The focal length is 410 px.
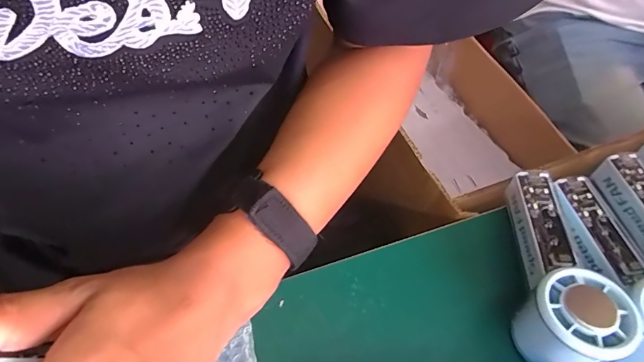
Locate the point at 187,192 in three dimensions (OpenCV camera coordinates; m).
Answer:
(-0.097, 0.008, 0.287)

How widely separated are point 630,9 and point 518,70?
187 millimetres

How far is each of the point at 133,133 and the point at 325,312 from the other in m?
0.18

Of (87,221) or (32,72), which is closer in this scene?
(32,72)

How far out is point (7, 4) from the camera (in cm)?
14.7

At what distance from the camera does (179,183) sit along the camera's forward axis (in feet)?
0.93

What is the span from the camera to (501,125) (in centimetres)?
75.9

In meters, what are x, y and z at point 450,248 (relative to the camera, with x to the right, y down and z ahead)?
(0.111, 0.059, 0.356)

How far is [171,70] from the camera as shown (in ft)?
0.68

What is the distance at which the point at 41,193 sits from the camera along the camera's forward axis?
266 mm

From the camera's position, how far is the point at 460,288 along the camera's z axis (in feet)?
1.09

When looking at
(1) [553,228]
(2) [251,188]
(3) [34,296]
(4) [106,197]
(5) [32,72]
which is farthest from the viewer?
(1) [553,228]

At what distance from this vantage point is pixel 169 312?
0.609ft

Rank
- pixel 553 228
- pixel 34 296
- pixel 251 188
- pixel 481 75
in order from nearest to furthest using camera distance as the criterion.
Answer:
pixel 34 296, pixel 251 188, pixel 553 228, pixel 481 75

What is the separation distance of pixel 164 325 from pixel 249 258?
57mm

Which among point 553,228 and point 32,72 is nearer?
point 32,72

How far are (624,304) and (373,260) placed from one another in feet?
0.54

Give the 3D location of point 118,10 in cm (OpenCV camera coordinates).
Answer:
(-8.2, -6.9, 16.1)

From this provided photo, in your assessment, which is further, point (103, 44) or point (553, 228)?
point (553, 228)

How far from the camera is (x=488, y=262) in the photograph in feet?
1.13

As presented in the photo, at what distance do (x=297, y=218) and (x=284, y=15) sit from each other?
0.11 metres

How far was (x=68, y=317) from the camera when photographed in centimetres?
16.2

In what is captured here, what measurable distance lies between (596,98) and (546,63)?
107mm
